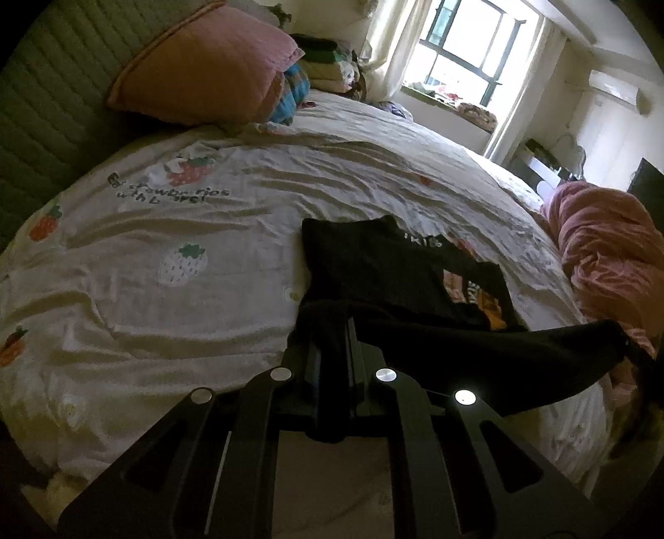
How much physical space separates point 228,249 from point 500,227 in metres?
0.737

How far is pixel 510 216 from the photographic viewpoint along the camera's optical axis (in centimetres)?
73.9

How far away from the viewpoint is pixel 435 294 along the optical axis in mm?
342

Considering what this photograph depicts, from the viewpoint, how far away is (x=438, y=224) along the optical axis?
0.536m

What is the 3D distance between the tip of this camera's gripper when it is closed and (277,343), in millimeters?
133

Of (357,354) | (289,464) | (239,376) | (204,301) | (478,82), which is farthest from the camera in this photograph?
(478,82)

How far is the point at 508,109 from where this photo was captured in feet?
6.404

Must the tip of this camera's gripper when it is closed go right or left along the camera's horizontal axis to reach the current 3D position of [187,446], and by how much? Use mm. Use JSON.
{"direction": "left", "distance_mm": 37}

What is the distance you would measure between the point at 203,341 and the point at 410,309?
9.20 inches

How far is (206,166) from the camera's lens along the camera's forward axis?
1.428 ft

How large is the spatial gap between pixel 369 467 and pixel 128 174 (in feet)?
1.849

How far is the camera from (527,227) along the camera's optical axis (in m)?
0.745

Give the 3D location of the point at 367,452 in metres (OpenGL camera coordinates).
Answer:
(0.033, -0.170, -0.183)

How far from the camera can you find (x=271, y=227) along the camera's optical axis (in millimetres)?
369

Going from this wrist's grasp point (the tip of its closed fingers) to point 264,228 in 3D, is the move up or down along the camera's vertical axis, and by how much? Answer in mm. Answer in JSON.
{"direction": "up", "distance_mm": 87}

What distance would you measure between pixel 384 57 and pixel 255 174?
7.873ft

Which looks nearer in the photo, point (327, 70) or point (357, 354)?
point (357, 354)

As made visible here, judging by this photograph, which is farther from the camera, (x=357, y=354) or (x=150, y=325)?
(x=150, y=325)

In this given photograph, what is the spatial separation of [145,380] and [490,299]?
486mm

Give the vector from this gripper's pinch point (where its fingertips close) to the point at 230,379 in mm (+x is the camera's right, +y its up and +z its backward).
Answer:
(-89, -67, -65)

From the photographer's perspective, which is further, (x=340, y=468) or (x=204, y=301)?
(x=204, y=301)

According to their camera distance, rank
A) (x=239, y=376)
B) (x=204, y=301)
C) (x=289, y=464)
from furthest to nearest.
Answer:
(x=204, y=301) > (x=239, y=376) > (x=289, y=464)

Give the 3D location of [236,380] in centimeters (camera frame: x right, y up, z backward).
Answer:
(-8.4, -10.2, -19.7)

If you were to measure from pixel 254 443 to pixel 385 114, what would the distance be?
1698mm

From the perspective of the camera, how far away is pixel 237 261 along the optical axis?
306mm

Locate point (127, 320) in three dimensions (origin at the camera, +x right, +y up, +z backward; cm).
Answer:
(-21.1, -5.9, -19.8)

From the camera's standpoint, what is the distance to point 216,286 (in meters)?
0.270
